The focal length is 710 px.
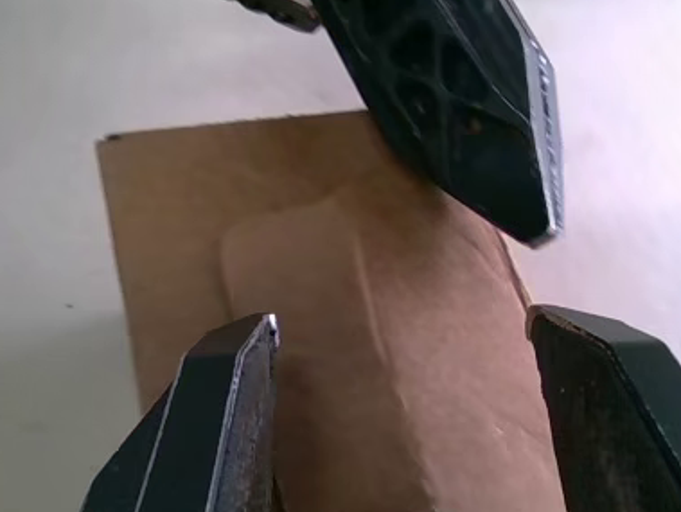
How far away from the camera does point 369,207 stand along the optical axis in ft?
0.390

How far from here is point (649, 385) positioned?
6.8 cm

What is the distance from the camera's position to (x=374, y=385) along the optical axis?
10.1 centimetres

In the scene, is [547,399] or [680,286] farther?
[680,286]

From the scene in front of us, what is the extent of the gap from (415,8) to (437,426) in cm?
6.3

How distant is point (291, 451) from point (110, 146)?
61mm

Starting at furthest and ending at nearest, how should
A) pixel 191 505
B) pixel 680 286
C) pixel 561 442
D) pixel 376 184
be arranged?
pixel 680 286, pixel 376 184, pixel 561 442, pixel 191 505

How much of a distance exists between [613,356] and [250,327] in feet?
0.137

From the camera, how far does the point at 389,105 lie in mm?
121

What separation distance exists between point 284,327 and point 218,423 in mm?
40

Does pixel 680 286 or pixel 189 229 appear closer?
pixel 189 229

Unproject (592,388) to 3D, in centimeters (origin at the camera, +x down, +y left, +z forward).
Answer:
(1.5, -2.8, 7.6)

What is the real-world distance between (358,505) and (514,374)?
35 millimetres

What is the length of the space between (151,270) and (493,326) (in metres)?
0.055

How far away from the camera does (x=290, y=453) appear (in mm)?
96

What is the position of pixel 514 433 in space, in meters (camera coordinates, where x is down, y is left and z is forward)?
(0.027, -0.026, 0.104)

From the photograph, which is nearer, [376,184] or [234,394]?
[234,394]

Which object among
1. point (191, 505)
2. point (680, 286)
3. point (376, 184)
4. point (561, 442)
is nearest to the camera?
point (191, 505)

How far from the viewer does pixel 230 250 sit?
0.113 meters

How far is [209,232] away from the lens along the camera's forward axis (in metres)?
0.114

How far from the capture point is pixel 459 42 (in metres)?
0.108

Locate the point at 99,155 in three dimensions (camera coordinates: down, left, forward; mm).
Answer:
(-17, 40, 121)

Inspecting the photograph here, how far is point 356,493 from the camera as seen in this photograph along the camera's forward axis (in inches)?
3.64
